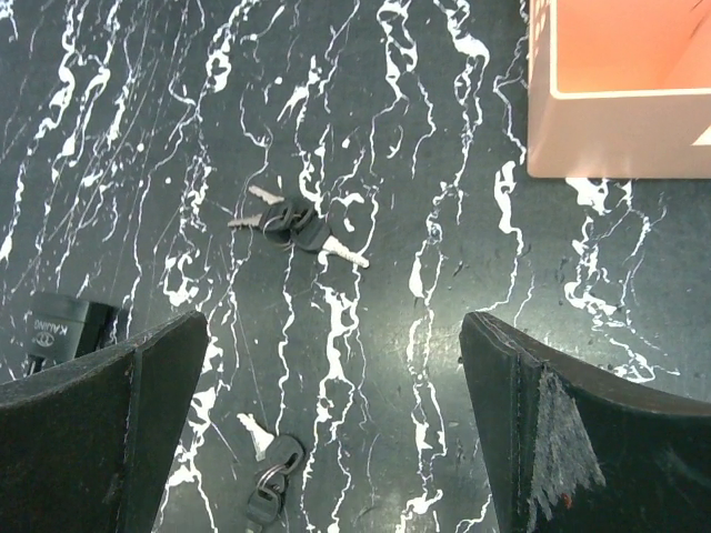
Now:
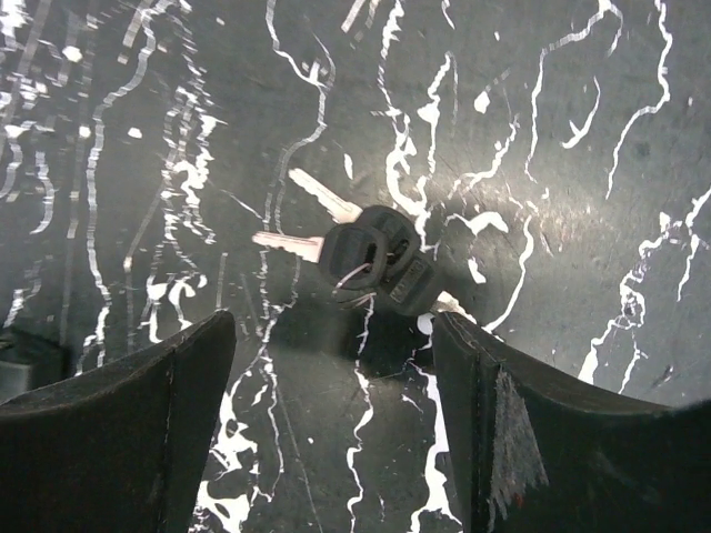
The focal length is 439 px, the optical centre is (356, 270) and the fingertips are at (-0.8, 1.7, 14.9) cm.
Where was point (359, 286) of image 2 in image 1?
[278, 227]
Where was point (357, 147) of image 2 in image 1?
[284, 171]
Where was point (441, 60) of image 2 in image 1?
[325, 127]
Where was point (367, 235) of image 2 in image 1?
[283, 205]
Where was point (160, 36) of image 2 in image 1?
[186, 134]
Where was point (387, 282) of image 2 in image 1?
[297, 233]
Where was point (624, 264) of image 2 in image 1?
[427, 209]
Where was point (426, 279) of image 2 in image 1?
[319, 229]
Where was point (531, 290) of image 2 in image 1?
[379, 231]
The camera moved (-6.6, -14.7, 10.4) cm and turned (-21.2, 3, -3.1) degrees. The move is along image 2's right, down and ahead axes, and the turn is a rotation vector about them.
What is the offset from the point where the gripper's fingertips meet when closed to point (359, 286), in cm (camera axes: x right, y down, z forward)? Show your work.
Same point in image 1: (278, 227)
Lens distortion: small
With the camera's turn undone = (278, 227) rotated by (21.2, -3, 3.1) degrees = (251, 41)
Disparity in y = 41 − 286 = -245 px
Pixels from centre = 41 − 270 = -229 px
Depth = (focal length × move down − pixels from centre × move ahead) ÷ disparity = (439 × (-14.7) − (-229) × 10.4) ÷ (-245) = (-6453.3 − (-2381.6)) ÷ (-245) = -4071.7 ÷ (-245) = 16.6 cm
Right of the camera = (x − centre x) × depth ÷ focal length = (359 − 356) × 16.6 ÷ 439 = 0.1 cm
Down from the camera = (y − centre y) × depth ÷ focal length = (286 − 270) × 16.6 ÷ 439 = 0.6 cm
From the fingertips = (right, down, depth) − fingertips = (0.1, 0.6, 16.6) − (-0.8, 1.7, 14.9) = (0.9, -1.1, 1.7) cm
Would closing now pinch that exact spot? no
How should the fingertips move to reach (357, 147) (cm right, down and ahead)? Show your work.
Same point in image 1: (284, 171)
Lens distortion: small
With the camera's turn undone = (284, 171) rotated by (21.2, -3, 3.1) degrees = (256, -33)
Disparity in y = -33 − 147 = -180 px
Pixels from centre = -33 − 270 = -303 px
Depth = (focal length × move down − pixels from centre × move ahead) ÷ disparity = (439 × (-14.7) − (-303) × 10.4) ÷ (-180) = (-6453.3 − (-3151.2)) ÷ (-180) = -3302.1 ÷ (-180) = 18.3 cm
Right of the camera = (x − centre x) × depth ÷ focal length = (357 − 356) × 18.3 ÷ 439 = 0.0 cm
Down from the camera = (y − centre y) × depth ÷ focal length = (147 − 270) × 18.3 ÷ 439 = -5.1 cm
From the fingertips = (right, down, depth) − fingertips = (0.0, -5.1, 18.3) − (-0.8, 1.7, 14.9) = (0.8, -6.8, 3.4) cm
Would closing now pinch that exact spot? no
